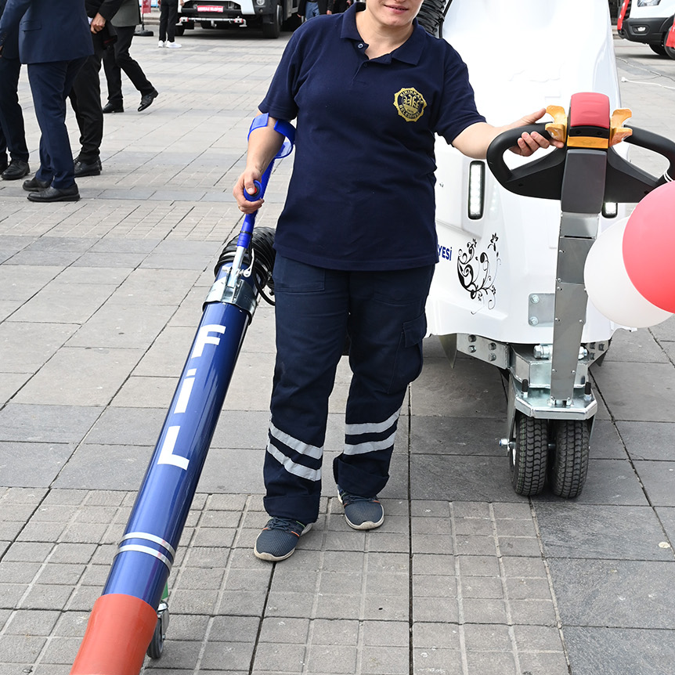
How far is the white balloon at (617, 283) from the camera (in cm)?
309.0
